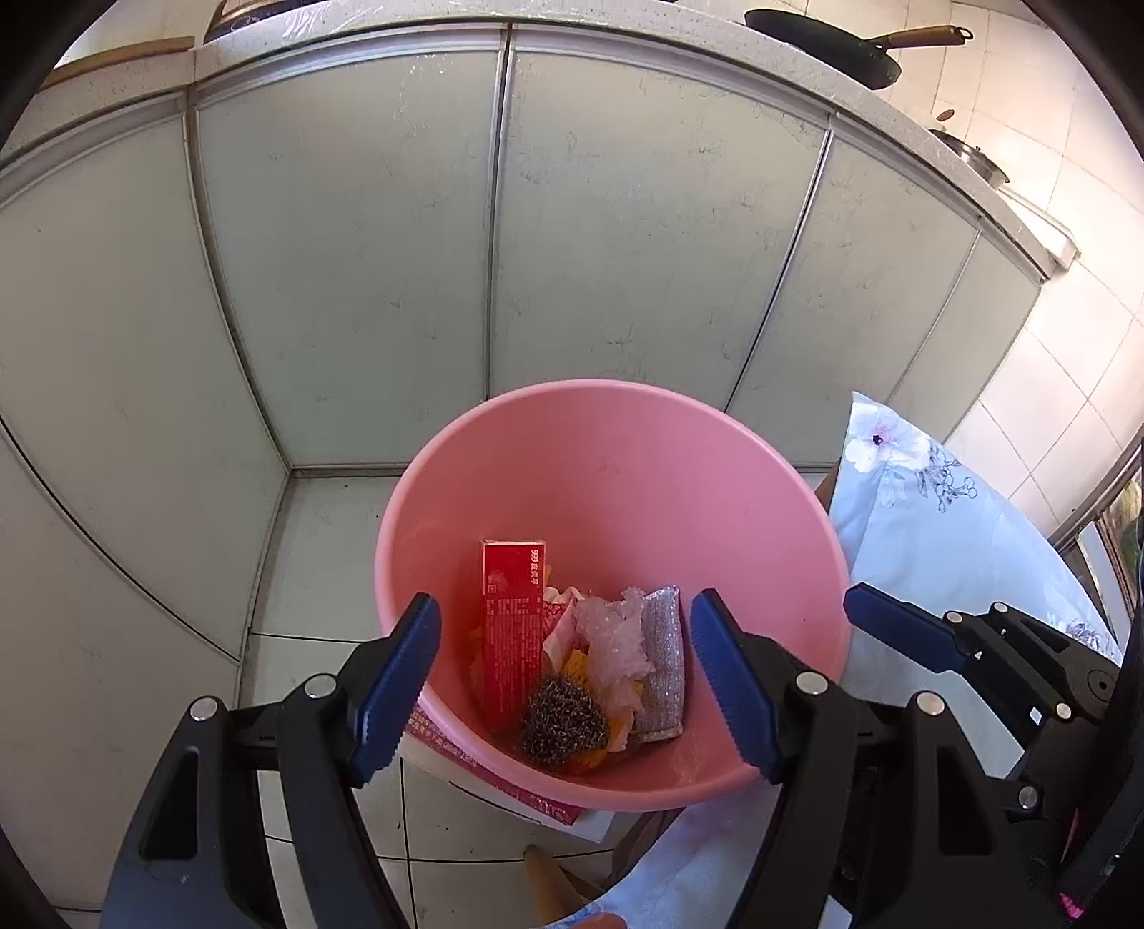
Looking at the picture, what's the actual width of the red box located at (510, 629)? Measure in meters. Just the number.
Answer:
0.041
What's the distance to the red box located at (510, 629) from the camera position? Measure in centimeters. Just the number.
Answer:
26.5
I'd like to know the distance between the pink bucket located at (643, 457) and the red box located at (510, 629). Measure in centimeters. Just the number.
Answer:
13.9
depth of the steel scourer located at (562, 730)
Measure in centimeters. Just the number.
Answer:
23.9
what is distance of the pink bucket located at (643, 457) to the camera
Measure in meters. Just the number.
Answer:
0.284
